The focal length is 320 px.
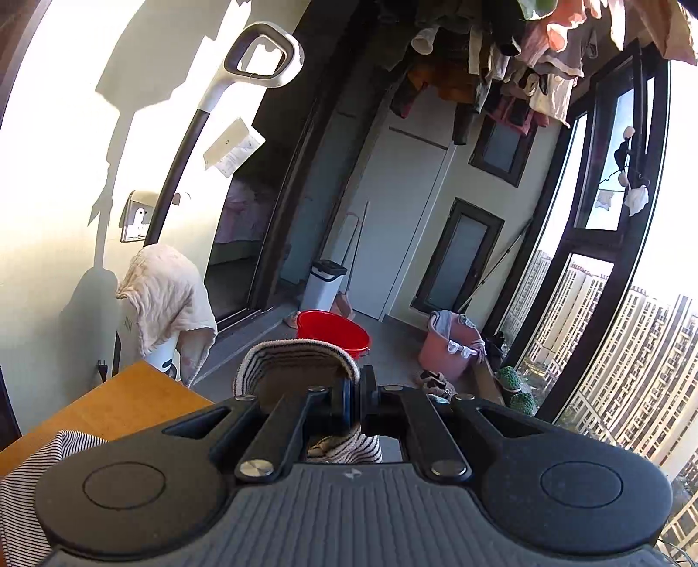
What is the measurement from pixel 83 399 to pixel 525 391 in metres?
1.84

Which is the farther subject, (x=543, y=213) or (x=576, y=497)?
(x=543, y=213)

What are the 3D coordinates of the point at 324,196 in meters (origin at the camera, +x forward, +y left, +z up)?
(2.349, 0.212, 0.748)

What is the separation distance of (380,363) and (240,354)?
2.927 feet

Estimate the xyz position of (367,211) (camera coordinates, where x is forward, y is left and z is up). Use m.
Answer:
(2.476, -0.111, 0.657)

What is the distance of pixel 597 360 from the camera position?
1049mm

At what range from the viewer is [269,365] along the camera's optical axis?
0.15 m

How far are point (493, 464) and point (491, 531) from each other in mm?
17

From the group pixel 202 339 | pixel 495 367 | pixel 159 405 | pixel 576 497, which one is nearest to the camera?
pixel 576 497

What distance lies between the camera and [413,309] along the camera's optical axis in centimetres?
264.4

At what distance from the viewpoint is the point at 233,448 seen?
6.6 cm

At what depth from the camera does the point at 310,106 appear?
1513 millimetres

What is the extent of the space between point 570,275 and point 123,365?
6.644ft

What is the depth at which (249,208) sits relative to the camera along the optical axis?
2.18 m

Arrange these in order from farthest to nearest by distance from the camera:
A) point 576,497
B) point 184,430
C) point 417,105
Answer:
point 417,105 > point 184,430 > point 576,497

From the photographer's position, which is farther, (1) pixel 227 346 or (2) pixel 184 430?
(1) pixel 227 346

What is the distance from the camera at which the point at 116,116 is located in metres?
0.43

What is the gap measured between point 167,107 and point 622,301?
1.64 m

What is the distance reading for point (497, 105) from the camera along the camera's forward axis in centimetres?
178.9

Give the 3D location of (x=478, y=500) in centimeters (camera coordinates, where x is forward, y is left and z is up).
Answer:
(4.6, -2.2, -3.6)

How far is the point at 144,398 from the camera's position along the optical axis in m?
0.40

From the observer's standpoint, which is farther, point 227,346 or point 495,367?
point 495,367
